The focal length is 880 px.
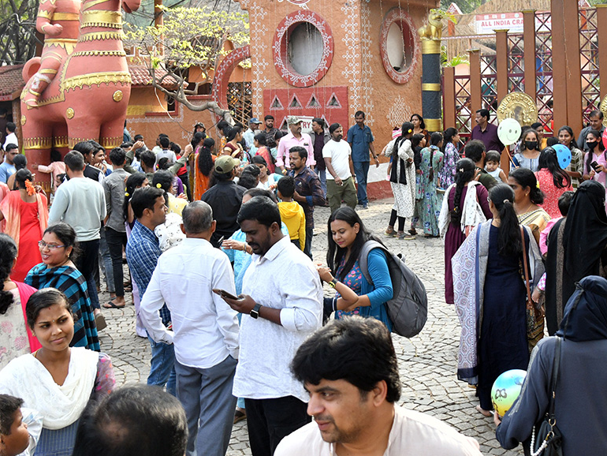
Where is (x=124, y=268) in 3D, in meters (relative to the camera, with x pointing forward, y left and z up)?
(11.63, 2.39, -0.54)

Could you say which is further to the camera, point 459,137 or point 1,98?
point 1,98

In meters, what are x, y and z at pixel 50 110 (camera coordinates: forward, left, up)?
(13.38, 3.89, 1.80)

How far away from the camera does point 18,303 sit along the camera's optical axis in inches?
169

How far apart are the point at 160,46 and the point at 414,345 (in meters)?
16.0

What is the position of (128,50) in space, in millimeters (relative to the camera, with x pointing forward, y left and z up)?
(23022, 4602, 4683)

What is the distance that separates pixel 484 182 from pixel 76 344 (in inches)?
160

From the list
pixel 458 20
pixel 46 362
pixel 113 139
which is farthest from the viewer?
pixel 458 20

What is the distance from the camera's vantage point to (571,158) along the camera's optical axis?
11385 millimetres

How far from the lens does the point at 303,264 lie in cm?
421

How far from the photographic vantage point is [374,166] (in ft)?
59.1

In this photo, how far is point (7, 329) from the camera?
13.9 ft

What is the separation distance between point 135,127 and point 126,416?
73.6ft

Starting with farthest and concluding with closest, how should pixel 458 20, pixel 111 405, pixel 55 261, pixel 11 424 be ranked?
pixel 458 20
pixel 55 261
pixel 11 424
pixel 111 405

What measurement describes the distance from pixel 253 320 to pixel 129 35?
1929 cm

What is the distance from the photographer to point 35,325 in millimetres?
3554

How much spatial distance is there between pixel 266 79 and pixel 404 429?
17.1 meters

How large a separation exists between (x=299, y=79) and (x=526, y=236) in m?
13.2

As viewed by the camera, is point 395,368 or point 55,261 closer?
point 395,368

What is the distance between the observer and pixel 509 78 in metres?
18.8

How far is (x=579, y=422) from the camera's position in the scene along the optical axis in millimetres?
3265

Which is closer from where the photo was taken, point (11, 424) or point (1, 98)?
point (11, 424)

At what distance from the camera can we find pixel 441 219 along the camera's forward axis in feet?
25.4
